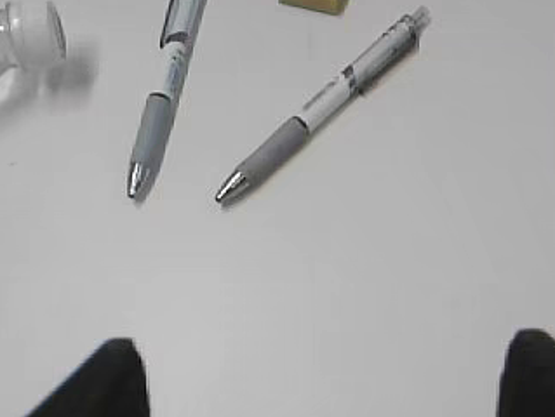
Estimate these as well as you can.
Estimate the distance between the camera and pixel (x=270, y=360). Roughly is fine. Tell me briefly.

34 centimetres from the camera.

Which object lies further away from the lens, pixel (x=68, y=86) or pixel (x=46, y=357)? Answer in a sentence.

Pixel (x=68, y=86) is further.

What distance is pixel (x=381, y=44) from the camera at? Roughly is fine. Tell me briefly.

Close to 41 centimetres.

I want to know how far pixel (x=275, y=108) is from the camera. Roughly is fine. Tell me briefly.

About 41 centimetres from the camera.

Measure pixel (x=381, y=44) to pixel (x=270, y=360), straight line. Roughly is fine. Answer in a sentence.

That's roughly 17 centimetres.

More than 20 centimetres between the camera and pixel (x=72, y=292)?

Yes

